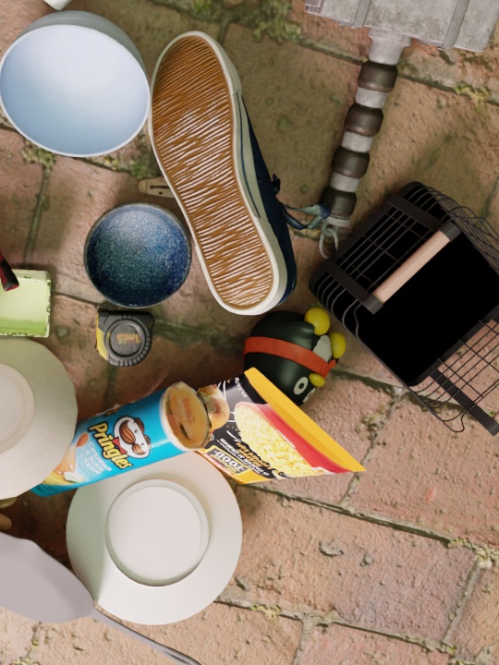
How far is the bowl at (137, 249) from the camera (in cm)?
91.3
